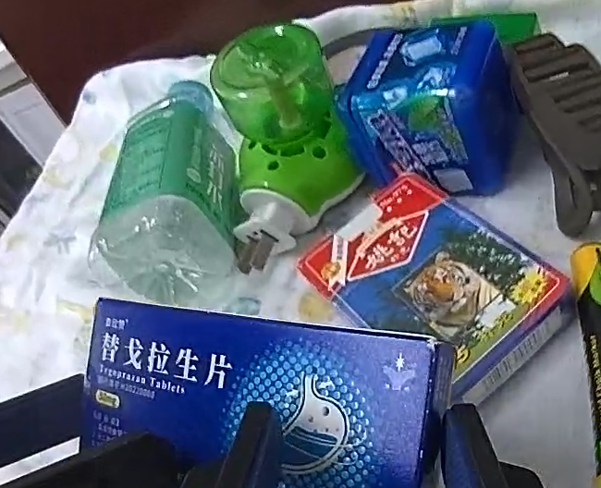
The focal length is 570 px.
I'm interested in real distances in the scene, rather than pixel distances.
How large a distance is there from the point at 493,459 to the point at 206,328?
0.077 m

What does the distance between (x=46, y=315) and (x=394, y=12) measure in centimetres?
26.6

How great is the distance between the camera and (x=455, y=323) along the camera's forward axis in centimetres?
16.9

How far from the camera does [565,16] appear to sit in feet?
0.847

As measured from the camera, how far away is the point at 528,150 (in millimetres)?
223

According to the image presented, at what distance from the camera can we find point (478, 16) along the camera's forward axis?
0.884 feet

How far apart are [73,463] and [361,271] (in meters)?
0.119

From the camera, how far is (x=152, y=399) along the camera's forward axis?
0.475ft

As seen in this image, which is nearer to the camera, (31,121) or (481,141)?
(481,141)

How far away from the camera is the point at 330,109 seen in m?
0.226

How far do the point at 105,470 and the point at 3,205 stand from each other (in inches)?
88.62

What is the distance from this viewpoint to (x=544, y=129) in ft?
0.576

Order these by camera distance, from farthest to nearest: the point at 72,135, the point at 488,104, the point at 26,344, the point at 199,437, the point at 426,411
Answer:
1. the point at 72,135
2. the point at 26,344
3. the point at 488,104
4. the point at 199,437
5. the point at 426,411

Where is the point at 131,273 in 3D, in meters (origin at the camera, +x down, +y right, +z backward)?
(0.012, -0.072, -0.236)

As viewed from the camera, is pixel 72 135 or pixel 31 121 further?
pixel 31 121

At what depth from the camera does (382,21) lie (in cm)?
30.7

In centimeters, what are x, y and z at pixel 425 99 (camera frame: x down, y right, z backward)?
(-5.1, 4.3, -19.0)

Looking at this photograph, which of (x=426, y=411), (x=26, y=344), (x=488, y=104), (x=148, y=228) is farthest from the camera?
(x=26, y=344)

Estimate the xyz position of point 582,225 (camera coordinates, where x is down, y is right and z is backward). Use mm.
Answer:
(-7, 96, -178)

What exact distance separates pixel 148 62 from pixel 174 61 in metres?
0.028

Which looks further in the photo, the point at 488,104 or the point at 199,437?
the point at 488,104

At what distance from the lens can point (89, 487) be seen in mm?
113

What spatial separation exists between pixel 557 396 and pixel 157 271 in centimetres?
16.4
